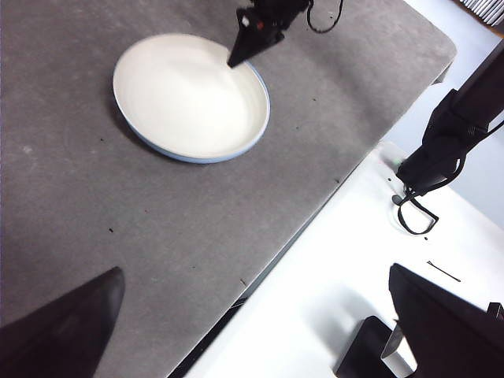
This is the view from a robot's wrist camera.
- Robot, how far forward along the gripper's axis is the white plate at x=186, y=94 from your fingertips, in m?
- Roughly 0.425 m.
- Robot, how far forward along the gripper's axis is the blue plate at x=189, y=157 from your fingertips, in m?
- Roughly 0.336 m.
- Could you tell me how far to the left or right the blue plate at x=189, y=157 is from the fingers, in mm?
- I'd say 88 mm left.
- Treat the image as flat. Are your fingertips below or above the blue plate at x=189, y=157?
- The fingertips appear below the blue plate at x=189, y=157 in the image.
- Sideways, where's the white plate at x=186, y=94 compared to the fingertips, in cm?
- Probably 10.4 cm left.
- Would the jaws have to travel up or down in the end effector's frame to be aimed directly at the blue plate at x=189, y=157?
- It's down.
